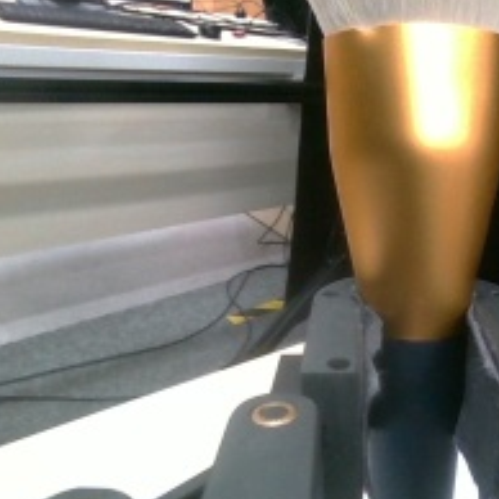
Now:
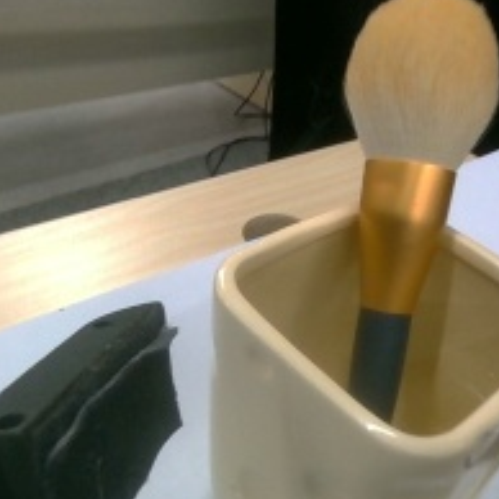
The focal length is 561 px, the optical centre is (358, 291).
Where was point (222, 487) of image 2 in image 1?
out of view
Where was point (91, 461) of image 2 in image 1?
on the gripper
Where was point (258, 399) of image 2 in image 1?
out of view
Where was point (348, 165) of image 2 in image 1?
hidden
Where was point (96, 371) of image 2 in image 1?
on the gripper
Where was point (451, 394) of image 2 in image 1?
out of view
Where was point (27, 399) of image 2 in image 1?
on the gripper
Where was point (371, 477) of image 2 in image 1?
out of view
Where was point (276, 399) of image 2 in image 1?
out of view
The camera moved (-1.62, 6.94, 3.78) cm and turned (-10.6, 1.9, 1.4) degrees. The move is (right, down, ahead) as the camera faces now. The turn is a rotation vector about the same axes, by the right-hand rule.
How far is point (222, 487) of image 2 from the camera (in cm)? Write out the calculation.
Match in image 1: out of view, so can't triangulate
Estimated depth ≈ 18.7 cm
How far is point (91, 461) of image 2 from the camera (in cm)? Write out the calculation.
Match in image 1: it moves with the camera, so can't triangulate
Estimated depth ≈ 6.8 cm
